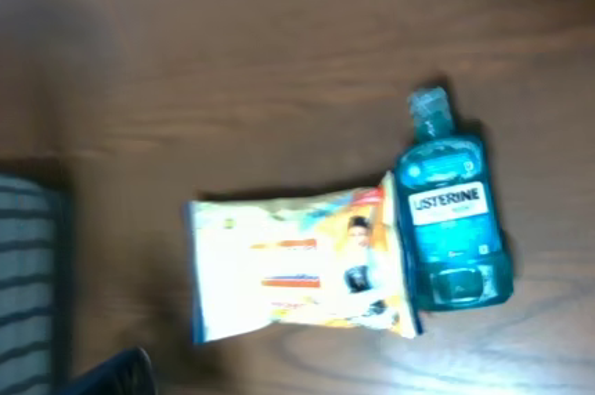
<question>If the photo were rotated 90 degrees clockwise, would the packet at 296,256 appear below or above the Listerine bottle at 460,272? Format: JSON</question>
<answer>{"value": "above"}</answer>
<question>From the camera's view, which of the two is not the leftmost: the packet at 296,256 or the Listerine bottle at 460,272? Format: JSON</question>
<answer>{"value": "the Listerine bottle"}</answer>
